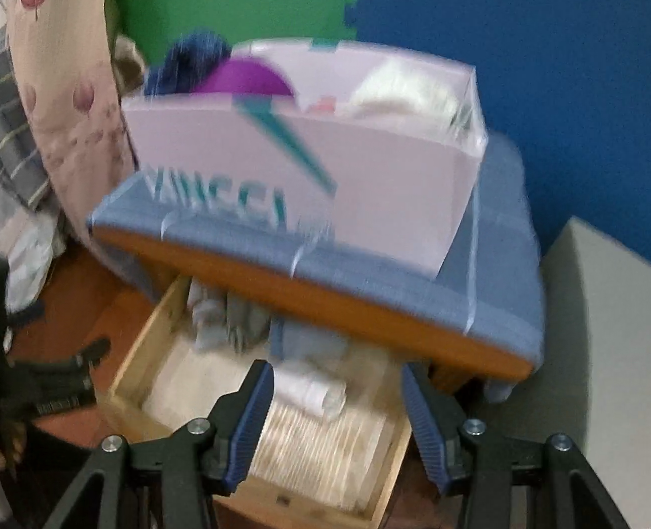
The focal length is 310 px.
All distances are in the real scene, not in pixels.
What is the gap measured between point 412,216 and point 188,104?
0.18m

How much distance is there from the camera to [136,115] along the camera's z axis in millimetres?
208

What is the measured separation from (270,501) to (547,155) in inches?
24.70

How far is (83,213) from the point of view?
1.998 ft

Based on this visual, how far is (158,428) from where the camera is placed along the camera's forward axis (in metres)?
0.29

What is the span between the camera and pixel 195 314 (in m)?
0.42

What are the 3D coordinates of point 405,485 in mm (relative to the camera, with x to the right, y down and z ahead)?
(161, 447, 494)

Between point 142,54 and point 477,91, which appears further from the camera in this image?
point 142,54

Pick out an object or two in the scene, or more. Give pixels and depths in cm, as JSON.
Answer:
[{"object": "white rolled underwear", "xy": [311, 392], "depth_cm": 33.6}, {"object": "pink cardboard box", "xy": [392, 189], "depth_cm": 18.2}, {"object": "open wooden drawer", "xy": [301, 505], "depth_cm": 24.2}]

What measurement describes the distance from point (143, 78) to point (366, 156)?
0.79 metres

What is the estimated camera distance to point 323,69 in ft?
1.12

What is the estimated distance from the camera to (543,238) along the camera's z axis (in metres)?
0.51

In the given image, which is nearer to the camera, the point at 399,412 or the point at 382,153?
the point at 382,153

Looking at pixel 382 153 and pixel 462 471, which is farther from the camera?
pixel 382 153

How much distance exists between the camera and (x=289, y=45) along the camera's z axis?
1.077ft

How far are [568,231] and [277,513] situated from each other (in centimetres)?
49.3

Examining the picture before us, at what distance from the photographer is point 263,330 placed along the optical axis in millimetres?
424

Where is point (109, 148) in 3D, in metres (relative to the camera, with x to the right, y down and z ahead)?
(-0.523, -0.289, 0.570)
